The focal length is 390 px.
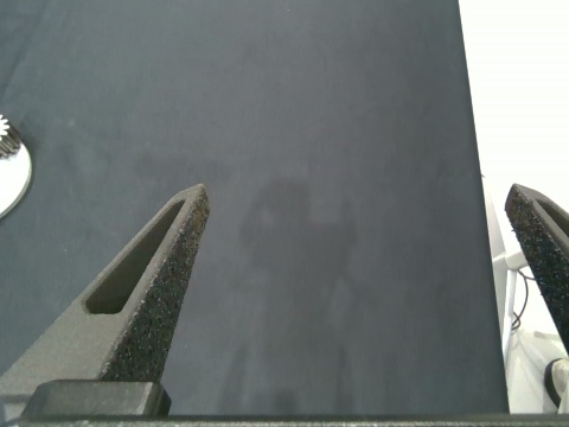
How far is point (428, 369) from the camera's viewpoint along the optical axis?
1.324 feet

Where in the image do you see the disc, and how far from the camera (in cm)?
(8, 183), 44.8 cm

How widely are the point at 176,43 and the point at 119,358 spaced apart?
0.552 m

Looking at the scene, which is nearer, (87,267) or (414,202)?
(87,267)

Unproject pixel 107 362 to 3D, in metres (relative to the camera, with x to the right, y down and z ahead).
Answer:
(-0.030, 0.026, 0.070)

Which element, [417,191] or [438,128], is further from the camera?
[438,128]

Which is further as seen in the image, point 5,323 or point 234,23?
point 234,23

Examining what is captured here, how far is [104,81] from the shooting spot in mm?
514

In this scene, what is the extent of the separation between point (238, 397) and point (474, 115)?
0.487m

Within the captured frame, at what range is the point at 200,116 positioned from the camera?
0.504 metres

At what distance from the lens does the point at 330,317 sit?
1.376ft

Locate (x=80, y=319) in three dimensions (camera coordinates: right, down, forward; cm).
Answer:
(-3.9, 2.1, 7.8)

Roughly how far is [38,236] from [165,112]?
20.1cm

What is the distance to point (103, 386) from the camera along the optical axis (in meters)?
0.065

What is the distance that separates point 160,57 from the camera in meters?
0.535

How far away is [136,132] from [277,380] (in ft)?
1.095

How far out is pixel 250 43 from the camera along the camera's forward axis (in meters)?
0.556

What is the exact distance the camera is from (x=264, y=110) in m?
0.514
